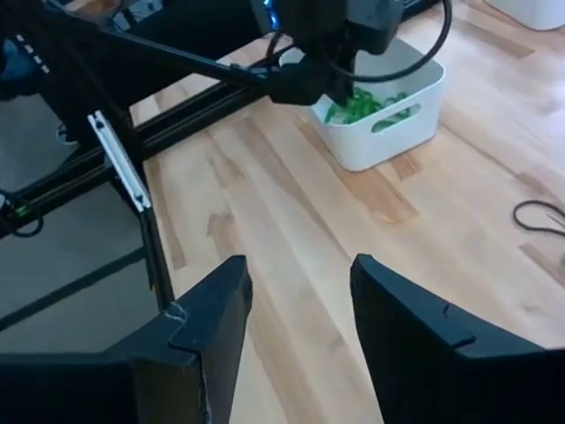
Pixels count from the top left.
The distance separating the white basket at (361, 147) from the fingertips is 341 mm.
